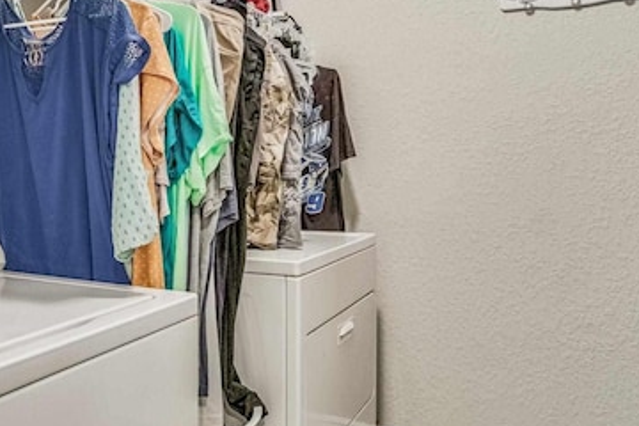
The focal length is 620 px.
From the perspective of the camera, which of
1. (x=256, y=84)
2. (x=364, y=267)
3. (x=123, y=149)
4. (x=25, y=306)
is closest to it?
(x=25, y=306)

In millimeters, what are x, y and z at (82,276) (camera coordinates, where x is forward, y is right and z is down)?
(1143, -450, 119)

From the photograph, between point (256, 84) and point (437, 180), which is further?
point (437, 180)

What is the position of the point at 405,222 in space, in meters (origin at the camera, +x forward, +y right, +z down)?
(2.22, 0.29, 0.03)

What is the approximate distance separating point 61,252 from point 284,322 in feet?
1.76

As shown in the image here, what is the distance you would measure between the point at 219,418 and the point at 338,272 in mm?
572

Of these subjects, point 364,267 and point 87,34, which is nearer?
point 87,34

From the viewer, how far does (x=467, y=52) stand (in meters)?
2.11

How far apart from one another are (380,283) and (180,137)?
1251mm

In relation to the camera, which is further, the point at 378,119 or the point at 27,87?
the point at 378,119

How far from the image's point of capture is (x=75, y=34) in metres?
1.10

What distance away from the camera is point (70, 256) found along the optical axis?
115cm

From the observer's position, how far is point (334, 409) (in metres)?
1.70

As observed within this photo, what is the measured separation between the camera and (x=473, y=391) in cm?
218

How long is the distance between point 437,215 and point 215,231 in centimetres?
112

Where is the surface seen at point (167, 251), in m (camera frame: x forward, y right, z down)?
(1.21, -0.30, 0.07)

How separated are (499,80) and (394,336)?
94 centimetres

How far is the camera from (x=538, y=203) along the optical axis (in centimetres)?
208

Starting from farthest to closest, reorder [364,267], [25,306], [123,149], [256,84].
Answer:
[364,267], [256,84], [123,149], [25,306]

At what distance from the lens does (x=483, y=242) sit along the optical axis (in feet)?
7.03

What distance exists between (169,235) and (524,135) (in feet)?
4.35

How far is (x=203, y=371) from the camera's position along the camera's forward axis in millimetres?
1238

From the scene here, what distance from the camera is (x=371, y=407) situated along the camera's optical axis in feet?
6.87
